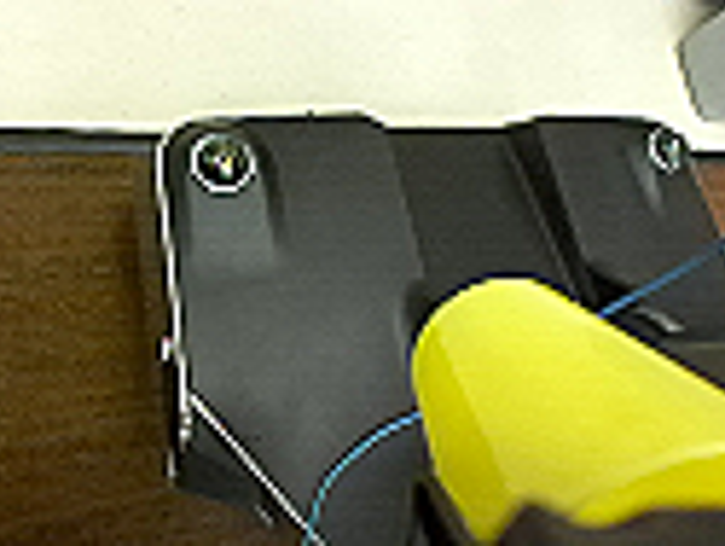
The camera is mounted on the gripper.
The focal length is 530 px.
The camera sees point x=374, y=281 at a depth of 483 mm.
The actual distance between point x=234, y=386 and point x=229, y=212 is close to 152 mm.
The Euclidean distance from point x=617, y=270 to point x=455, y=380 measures 485 mm.
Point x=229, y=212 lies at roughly 462 mm from the camera.
